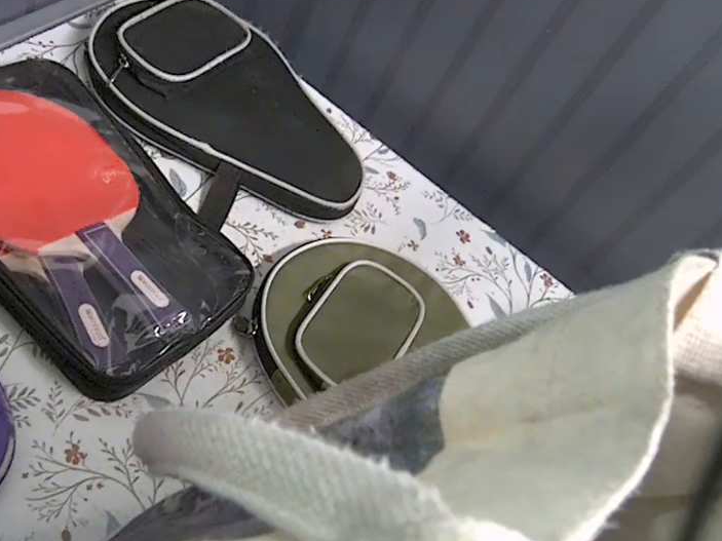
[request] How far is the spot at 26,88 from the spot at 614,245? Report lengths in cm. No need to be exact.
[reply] 58cm.
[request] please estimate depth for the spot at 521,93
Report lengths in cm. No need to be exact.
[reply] 73cm.
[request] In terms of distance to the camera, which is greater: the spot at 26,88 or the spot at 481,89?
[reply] The spot at 481,89.
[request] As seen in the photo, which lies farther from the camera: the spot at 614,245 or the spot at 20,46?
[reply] The spot at 614,245.
